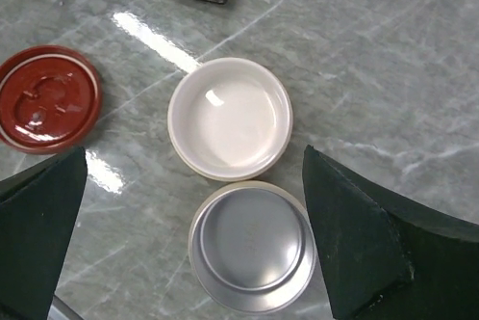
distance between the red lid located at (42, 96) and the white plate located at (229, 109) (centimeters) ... 19.8
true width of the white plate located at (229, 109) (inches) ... 4.4
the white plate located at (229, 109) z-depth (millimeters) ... 385
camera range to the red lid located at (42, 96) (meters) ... 0.400
